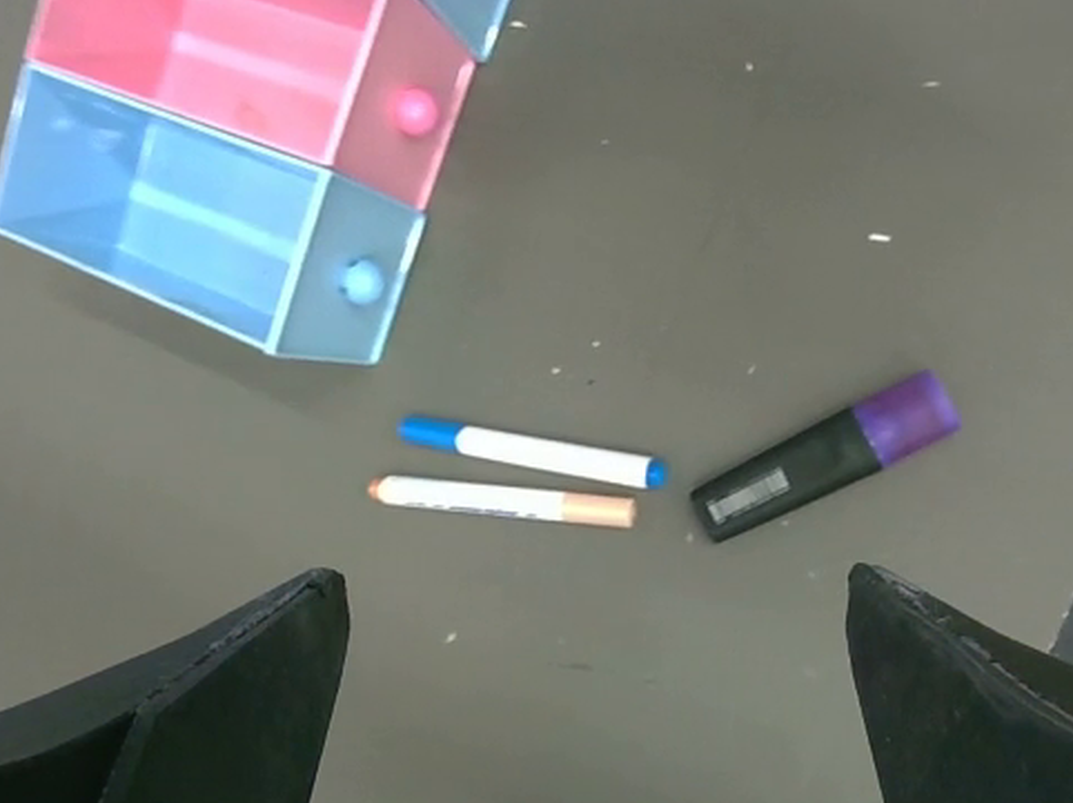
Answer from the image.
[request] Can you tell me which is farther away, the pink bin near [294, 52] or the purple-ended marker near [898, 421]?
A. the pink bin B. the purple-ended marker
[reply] A.
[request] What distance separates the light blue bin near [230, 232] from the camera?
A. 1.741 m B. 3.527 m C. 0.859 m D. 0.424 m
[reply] D.
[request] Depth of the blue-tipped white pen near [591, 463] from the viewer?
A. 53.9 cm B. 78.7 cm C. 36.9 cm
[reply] C.
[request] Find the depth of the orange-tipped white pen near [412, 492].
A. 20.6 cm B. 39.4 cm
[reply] B.
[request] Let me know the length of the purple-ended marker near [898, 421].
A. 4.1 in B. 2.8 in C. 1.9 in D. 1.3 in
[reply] A.
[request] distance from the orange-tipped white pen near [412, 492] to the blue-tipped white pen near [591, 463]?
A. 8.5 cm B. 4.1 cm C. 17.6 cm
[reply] A.
